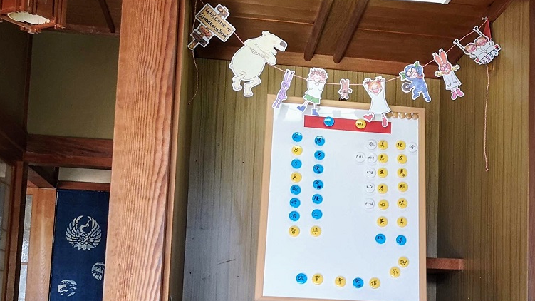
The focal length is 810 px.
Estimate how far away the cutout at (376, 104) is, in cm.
222.0
